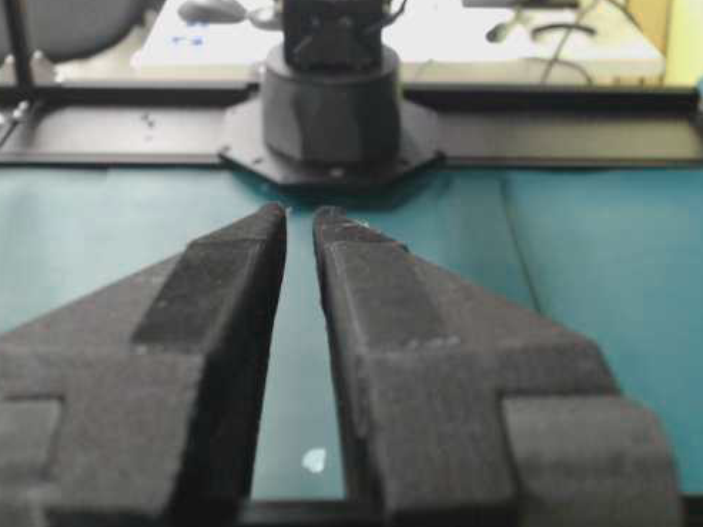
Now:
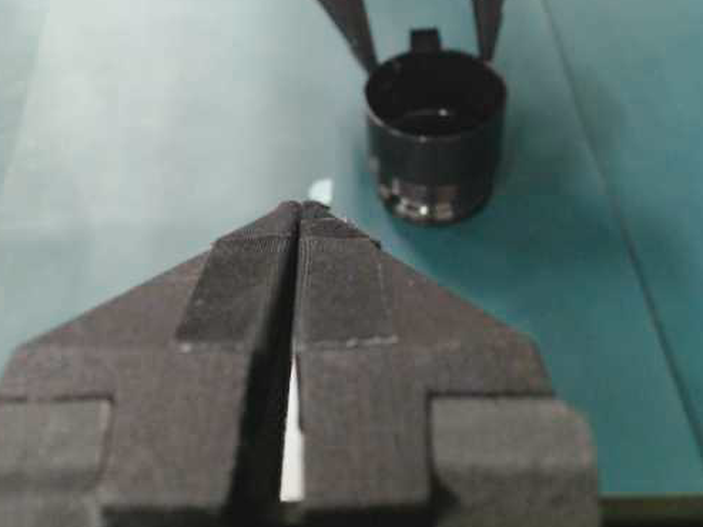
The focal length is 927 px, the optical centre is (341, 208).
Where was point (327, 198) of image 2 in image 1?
[320, 460]
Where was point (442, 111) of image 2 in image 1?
hidden
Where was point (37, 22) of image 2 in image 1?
[60, 273]
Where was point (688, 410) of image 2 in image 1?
out of view
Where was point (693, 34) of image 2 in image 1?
[672, 333]
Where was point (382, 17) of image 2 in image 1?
hidden
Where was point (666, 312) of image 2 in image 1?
out of view
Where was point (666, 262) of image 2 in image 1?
out of view
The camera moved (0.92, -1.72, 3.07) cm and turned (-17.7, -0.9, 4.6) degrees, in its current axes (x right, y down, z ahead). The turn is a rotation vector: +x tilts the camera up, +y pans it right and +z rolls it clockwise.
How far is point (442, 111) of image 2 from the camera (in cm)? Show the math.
Same point in image 1: hidden, so can't triangulate
Depth by eye ~ 49.5 cm
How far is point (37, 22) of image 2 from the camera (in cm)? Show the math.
Same point in image 1: (60, 273)
Lens distortion: small
With the camera's turn undone = (60, 273) rotated by (17.7, 0.9, -4.6) degrees = (64, 6)
Parallax in x = 64 - 37 = 27 px
Pixels from centre = 64 - 341 = -277 px
Depth = (focal length * move right - pixels from centre * move ahead) / parallax = (927 * 0.92 - (-277) * 3.07) / 27 = (852.84 - (-850.39)) / 27 = 1703.23 / 27 = 63.1 cm
